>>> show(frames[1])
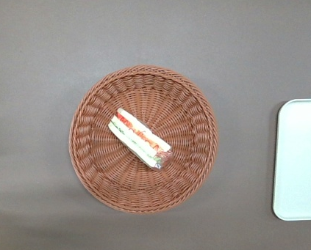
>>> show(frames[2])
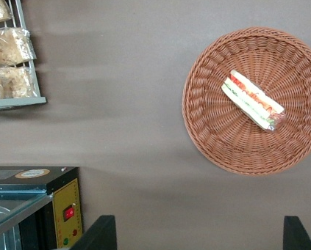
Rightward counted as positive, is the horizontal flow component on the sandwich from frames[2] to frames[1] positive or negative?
Negative
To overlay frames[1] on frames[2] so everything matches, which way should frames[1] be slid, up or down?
Up
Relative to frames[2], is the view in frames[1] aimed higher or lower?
Higher
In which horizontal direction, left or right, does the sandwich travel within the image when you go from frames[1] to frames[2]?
Right
